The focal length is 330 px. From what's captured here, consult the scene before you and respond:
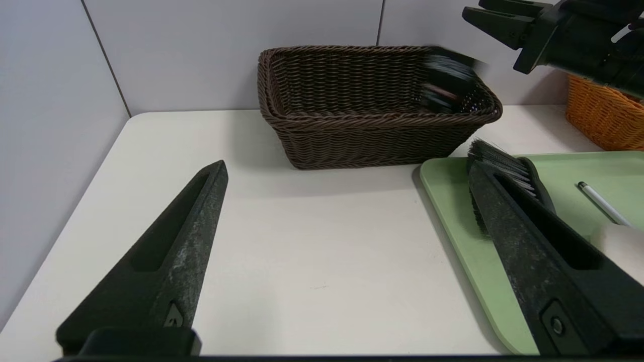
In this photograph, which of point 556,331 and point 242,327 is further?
point 242,327

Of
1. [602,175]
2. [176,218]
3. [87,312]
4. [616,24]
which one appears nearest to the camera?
[87,312]

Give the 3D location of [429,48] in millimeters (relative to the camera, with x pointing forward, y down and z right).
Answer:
(506, -204, 174)

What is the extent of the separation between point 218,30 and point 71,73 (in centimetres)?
19.1

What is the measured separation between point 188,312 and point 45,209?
35.5 cm

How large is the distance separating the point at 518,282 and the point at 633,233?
38.6 centimetres

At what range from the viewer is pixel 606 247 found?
0.34m

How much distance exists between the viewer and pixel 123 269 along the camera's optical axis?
0.235 ft

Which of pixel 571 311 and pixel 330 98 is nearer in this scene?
pixel 571 311

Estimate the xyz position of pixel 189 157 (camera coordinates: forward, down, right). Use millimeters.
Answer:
(454, -31, -180)

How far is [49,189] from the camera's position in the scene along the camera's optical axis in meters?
0.34

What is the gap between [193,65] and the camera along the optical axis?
489 millimetres

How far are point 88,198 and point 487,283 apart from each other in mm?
462

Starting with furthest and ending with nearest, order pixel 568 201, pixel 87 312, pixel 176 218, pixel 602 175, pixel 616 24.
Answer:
pixel 602 175
pixel 568 201
pixel 616 24
pixel 176 218
pixel 87 312

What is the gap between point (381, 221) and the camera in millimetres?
381

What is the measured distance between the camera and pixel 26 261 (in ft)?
1.01

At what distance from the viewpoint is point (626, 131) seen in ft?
1.55

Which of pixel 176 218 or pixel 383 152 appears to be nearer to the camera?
pixel 176 218

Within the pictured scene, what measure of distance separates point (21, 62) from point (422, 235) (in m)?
0.45

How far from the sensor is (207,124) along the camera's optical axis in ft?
1.69

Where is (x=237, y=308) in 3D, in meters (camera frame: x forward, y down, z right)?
(0.301, 0.120, -0.076)

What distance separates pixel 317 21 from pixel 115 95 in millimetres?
320

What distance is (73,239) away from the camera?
0.35 meters
